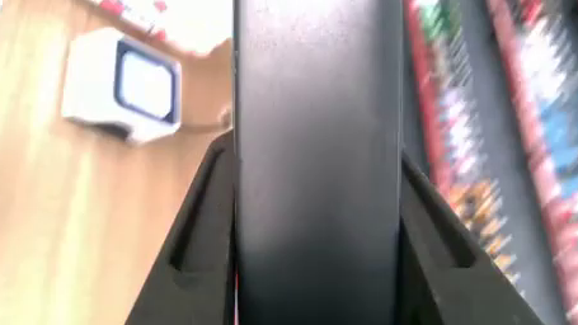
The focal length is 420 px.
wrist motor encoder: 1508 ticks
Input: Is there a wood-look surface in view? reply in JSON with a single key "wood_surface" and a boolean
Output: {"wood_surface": true}
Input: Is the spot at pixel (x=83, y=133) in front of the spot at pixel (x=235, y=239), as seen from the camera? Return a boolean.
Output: false
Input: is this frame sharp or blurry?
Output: It's blurry, especially the background.
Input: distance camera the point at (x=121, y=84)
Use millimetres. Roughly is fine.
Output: 439 mm
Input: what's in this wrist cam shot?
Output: A dark, smooth object fills the middle between what look like black gripper fingers, with a light wood-look surface and a boxy white item with a dark-framed panel on the left, and blurry rows of colorful items on the right.
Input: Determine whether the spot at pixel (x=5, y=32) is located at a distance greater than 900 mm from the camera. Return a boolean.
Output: false
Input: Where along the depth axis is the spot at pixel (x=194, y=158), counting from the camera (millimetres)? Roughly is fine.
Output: 645 mm
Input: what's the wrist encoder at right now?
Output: The wrist motor encoder reads 1508 ticks.
